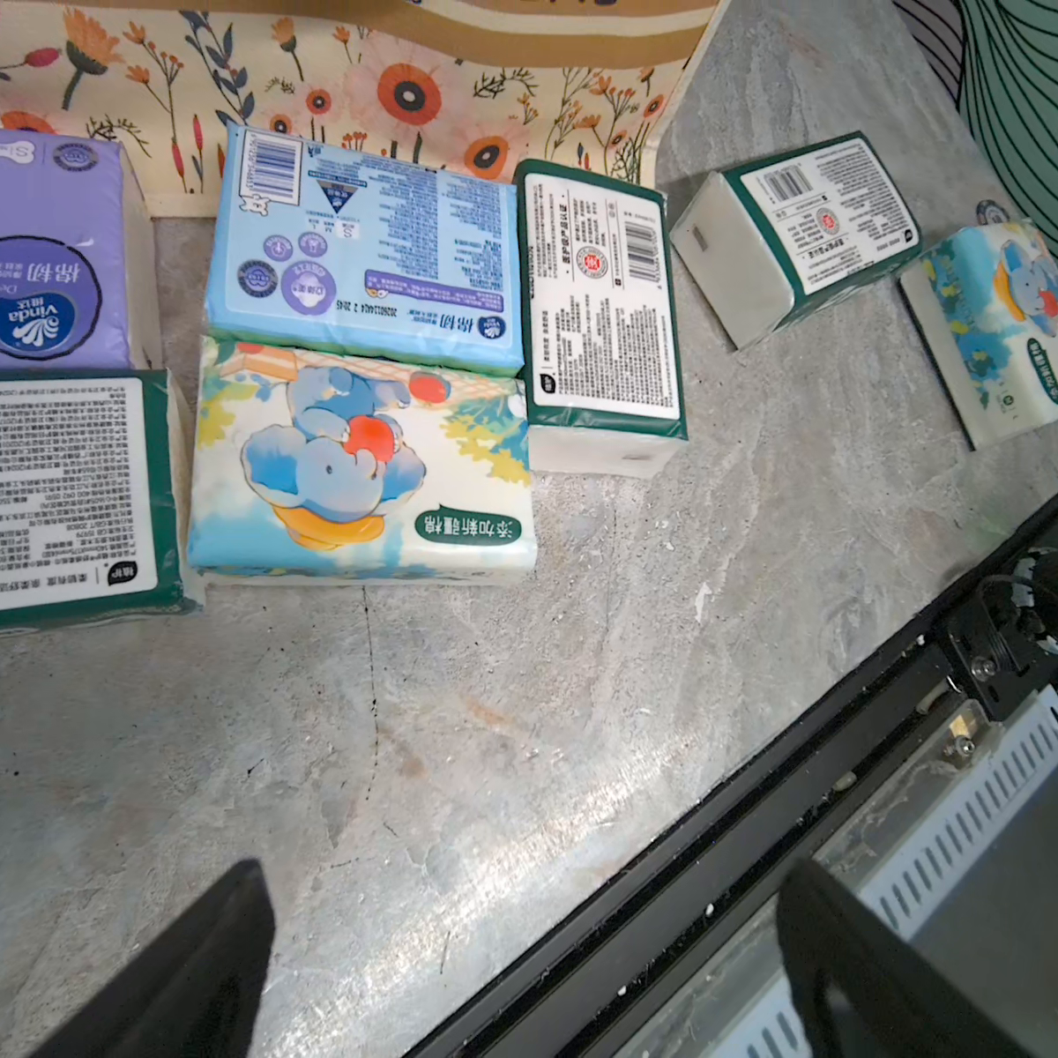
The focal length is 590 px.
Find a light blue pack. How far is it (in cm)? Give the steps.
Pixel: (362, 248)
Edge pixels: (216, 229), (518, 272)
Size in pixels = √((518 − 216)² + (272 − 229)²) = 305 px
Real size ≈ 13.2 cm
Distance from the camera = focal length × real size ÷ size in pixels = 590 × 13.2 ÷ 305 = 25.5 cm
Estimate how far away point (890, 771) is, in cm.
36.1
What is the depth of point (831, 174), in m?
0.370
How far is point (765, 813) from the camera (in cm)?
32.9
